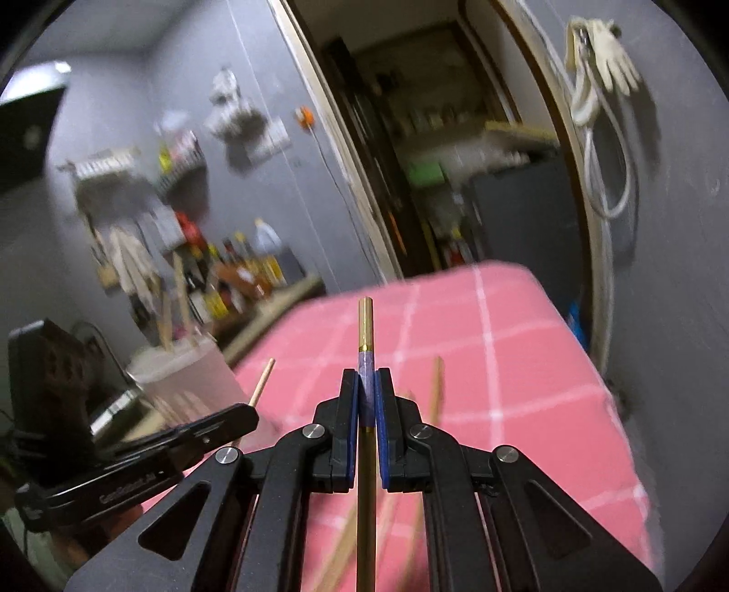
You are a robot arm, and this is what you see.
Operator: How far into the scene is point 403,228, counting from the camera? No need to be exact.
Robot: Depth: 1420 millimeters.
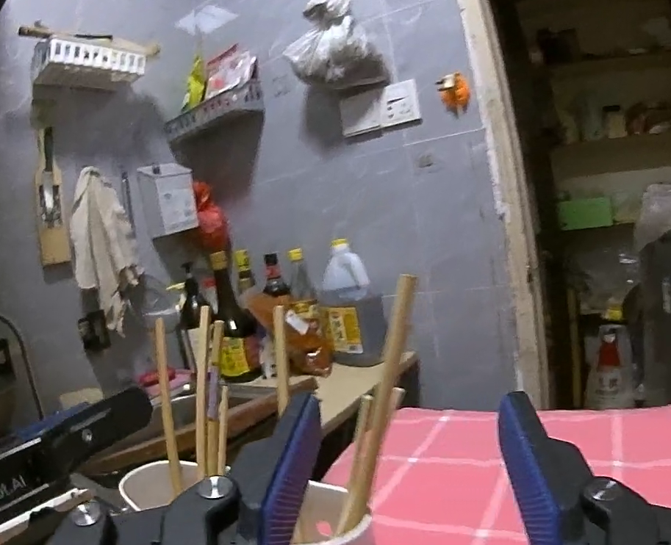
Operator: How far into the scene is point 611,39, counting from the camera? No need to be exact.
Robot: Depth: 1587 millimeters.
